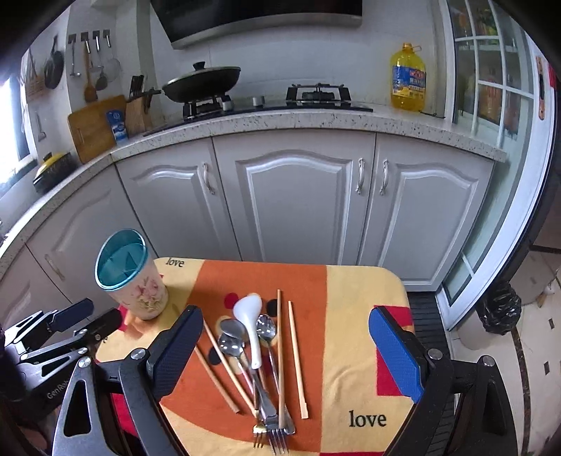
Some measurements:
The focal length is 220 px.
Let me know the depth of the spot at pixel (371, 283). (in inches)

The camera is 14.9 inches from the spot at pixel (371, 283).

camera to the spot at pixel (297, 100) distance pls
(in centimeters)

Depth: 65.8 centimeters.

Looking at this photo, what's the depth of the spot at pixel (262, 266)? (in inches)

It's roughly 17.1 inches from the lens.

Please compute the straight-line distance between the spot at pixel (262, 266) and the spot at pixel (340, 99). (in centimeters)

Somewhere around 67.3 centimeters.

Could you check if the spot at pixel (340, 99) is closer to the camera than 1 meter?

Yes.

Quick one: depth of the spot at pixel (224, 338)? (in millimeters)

Maybe 300 millimeters.

